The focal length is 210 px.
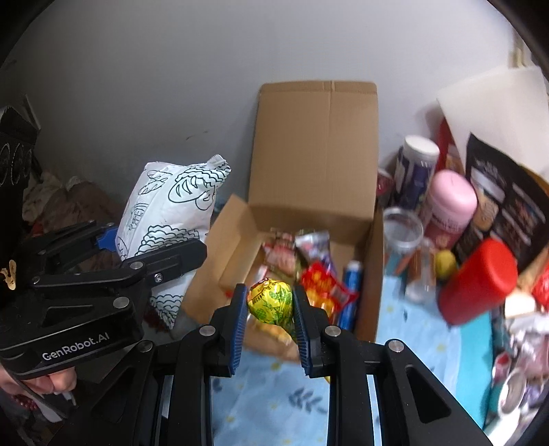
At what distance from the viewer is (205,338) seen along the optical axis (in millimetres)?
73

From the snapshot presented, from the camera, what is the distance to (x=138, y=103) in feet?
1.470

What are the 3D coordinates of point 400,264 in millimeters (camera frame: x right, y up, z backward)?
(221, -52, -310)

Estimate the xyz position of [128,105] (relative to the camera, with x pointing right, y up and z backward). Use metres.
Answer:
(-0.441, 0.398, -0.456)

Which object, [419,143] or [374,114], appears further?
[374,114]

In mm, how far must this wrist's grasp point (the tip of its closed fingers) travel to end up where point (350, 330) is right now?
219

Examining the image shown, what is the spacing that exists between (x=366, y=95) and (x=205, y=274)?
406mm

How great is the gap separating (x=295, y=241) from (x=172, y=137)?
1.539 ft

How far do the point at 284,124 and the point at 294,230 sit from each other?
0.668 feet

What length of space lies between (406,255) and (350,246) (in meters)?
0.123

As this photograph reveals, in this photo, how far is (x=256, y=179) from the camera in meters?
0.382

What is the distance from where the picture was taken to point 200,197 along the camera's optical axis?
10.4 cm

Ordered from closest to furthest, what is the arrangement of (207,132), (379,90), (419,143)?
(419,143) → (379,90) → (207,132)

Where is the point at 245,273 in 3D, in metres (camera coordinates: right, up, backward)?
(-0.042, -0.065, -0.342)

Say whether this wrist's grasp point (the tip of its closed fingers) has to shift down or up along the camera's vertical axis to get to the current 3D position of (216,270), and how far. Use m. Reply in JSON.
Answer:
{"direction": "down", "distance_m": 0.024}

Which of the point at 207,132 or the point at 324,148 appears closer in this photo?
the point at 324,148

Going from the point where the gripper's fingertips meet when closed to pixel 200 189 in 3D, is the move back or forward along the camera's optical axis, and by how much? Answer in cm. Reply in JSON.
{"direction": "back", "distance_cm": 2.7}

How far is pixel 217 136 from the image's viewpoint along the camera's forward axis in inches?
19.04

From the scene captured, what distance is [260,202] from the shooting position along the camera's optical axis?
38.7 centimetres

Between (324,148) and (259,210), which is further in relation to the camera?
(259,210)

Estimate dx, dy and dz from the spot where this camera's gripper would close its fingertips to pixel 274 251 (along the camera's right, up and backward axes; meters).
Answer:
(0.005, 0.005, -0.238)

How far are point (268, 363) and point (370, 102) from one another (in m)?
0.467

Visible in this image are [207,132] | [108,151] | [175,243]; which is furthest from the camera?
[108,151]

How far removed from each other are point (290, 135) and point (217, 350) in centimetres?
35.5

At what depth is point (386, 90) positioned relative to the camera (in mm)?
276

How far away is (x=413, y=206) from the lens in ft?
0.958

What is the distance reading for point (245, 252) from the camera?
1.220 feet
